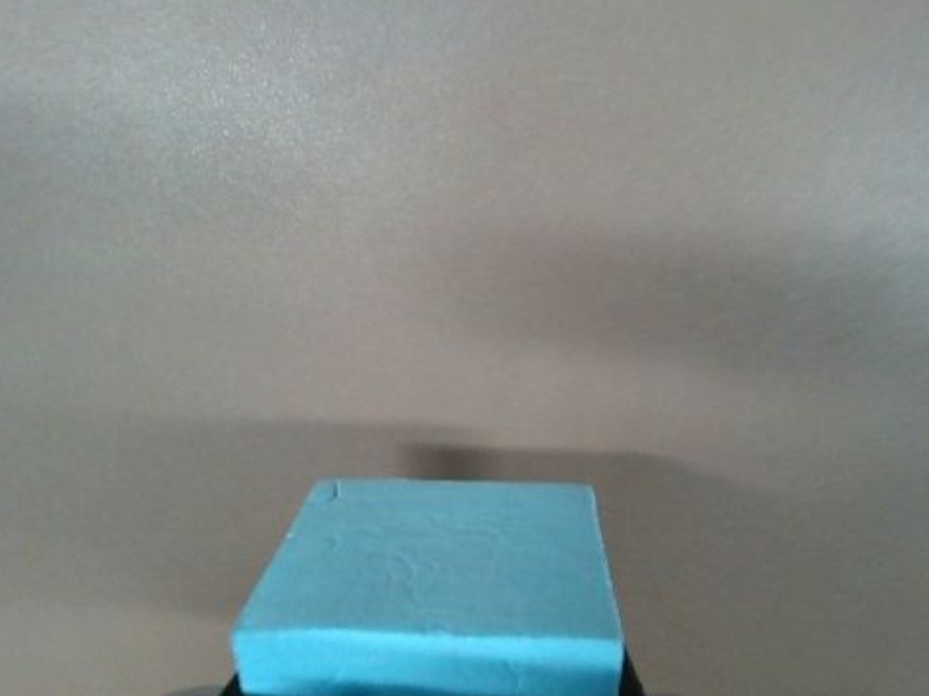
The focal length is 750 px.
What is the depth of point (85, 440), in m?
0.21
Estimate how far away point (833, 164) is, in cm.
19.0
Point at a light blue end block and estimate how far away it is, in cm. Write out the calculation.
Pixel: (430, 648)
Edge pixels: (238, 663), (621, 663)
Apparent span = 621 − 238 = 383 px
True span ≈ 5.9 cm
Distance = focal length × true span / apparent span = 750 × 5.9 / 383 = 11.6 cm
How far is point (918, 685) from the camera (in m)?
0.23
